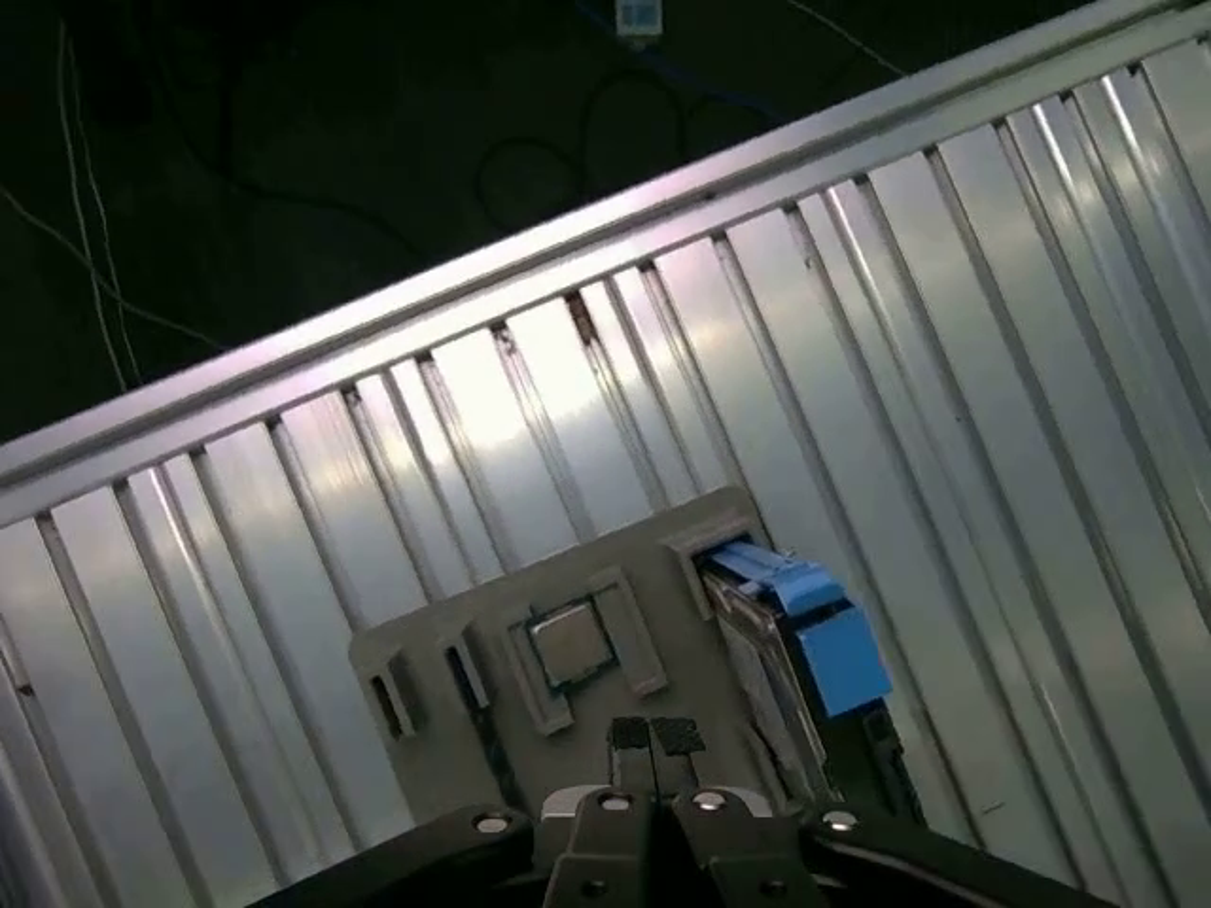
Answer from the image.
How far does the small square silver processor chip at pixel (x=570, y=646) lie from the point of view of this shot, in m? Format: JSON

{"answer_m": 0.352}

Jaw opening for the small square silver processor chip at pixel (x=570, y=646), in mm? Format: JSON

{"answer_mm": 31}

